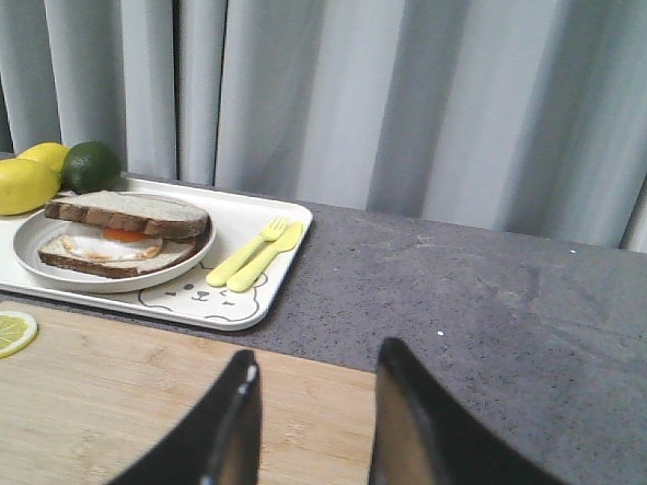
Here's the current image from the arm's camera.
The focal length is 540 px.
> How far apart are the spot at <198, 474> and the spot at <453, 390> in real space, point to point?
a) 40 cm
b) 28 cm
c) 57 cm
a)
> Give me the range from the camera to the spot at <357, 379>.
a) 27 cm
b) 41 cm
b)
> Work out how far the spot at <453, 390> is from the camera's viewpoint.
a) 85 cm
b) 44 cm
b)
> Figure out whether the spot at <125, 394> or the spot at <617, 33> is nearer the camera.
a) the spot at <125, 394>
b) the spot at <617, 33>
a)
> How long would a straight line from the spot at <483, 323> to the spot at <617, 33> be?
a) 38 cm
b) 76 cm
a)
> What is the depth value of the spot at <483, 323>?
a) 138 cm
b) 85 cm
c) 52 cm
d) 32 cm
c)
